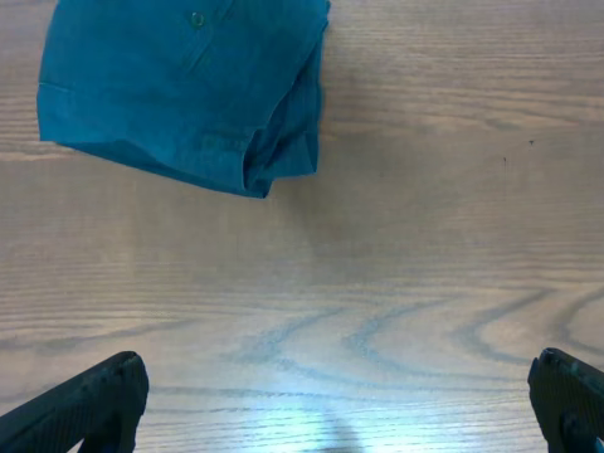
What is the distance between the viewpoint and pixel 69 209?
0.45 m

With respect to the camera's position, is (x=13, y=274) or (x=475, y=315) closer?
(x=475, y=315)

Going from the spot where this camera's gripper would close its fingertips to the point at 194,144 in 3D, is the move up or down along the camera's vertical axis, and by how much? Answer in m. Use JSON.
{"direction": "up", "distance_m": 0.107}

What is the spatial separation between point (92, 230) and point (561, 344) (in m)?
0.50

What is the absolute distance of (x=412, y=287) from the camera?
1.345ft

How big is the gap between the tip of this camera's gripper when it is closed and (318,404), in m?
0.33

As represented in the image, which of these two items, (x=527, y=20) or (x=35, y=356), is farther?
(x=527, y=20)

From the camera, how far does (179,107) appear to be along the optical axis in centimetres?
37.9

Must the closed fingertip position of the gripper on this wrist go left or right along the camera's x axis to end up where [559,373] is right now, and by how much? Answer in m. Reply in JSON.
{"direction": "right", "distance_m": 0.045}

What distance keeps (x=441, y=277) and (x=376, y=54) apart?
26.2cm

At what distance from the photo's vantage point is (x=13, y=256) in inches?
17.46

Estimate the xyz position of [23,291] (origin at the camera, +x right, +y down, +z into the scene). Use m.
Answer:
(-0.279, 0.065, 0.435)

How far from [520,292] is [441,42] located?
297 mm

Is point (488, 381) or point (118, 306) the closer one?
point (488, 381)

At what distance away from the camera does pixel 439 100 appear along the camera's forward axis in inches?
17.66

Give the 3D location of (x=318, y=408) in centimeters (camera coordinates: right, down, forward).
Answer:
(1.7, 17.6, 39.4)

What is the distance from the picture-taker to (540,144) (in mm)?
431

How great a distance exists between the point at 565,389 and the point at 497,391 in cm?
36.3

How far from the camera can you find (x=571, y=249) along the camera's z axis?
0.41 m

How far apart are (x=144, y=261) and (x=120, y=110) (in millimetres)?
150

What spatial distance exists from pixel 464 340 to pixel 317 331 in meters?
0.15

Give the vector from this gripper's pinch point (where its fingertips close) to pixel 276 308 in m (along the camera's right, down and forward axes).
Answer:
(-0.033, 0.049, 0.321)

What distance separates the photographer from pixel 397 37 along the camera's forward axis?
18.40 inches

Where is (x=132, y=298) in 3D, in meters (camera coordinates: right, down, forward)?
(-0.169, 0.073, 0.427)

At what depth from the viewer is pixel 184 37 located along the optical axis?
15.74 inches
